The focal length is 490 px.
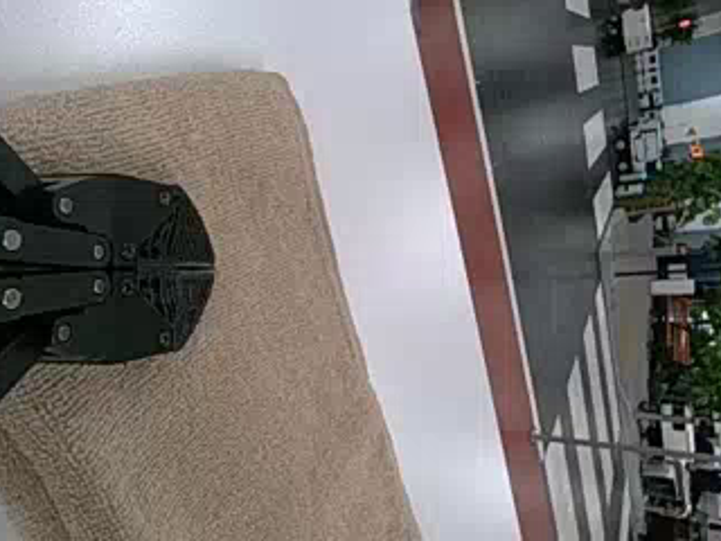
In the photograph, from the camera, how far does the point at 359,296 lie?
0.32 metres

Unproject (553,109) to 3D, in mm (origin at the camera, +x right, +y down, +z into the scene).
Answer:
(1879, -1571, 4666)

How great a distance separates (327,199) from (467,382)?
0.790 ft

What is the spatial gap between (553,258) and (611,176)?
14.535ft

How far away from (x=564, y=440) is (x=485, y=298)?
1.14m

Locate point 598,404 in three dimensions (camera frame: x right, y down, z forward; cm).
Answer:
(269.7, 152.0, 542.1)

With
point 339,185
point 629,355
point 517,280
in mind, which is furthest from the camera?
point 629,355

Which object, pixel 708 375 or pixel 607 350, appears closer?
pixel 607 350

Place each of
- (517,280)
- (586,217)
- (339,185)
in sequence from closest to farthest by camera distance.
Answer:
1. (339,185)
2. (517,280)
3. (586,217)

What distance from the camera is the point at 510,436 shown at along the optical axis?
3.09m

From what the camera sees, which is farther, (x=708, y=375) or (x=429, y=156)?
(x=708, y=375)

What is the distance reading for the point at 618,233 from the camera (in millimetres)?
7379

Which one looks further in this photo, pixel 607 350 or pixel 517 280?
pixel 607 350

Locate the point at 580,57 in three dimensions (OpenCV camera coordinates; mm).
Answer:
(2822, -2736, 6116)

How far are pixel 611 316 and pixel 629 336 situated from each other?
5.905 feet

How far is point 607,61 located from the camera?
828.3 centimetres

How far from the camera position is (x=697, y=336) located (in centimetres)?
1066.4

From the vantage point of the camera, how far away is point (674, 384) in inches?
365.77

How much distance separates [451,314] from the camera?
432 mm

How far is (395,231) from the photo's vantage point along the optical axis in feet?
1.19

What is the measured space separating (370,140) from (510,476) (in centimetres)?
316.7

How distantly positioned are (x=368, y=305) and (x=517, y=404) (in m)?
3.19

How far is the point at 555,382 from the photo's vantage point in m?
4.05
